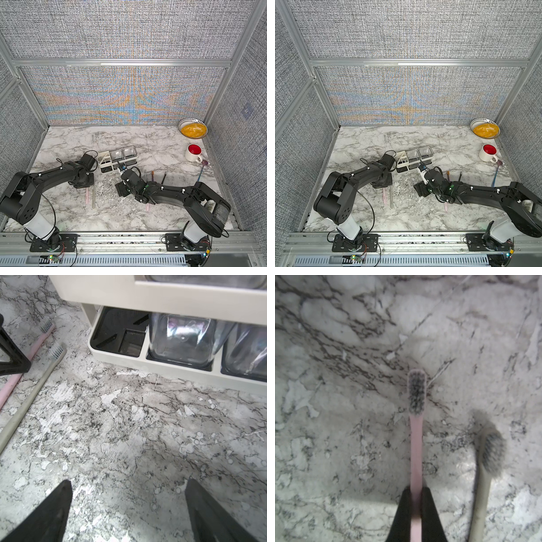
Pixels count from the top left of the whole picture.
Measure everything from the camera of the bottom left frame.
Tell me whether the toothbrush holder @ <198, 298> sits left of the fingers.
No

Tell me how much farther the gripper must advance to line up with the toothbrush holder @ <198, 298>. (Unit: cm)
Approx. 4.3 cm

